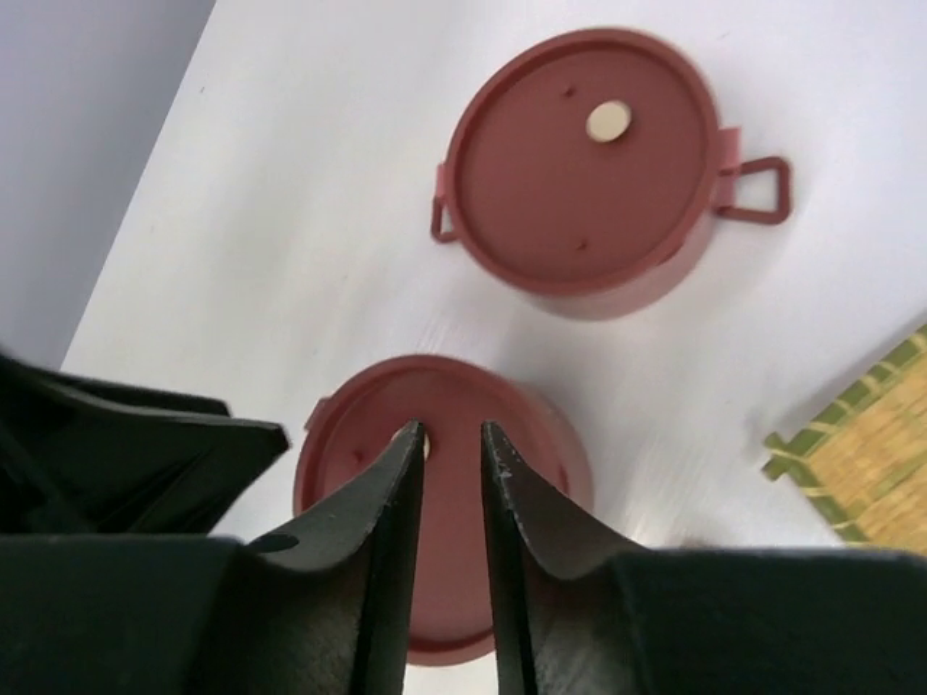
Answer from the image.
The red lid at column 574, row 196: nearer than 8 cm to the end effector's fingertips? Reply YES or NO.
NO.
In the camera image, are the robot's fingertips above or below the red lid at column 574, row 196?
Below.
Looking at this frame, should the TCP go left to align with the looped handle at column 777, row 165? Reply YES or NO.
NO.
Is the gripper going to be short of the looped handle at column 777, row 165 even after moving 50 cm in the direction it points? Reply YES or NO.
NO.
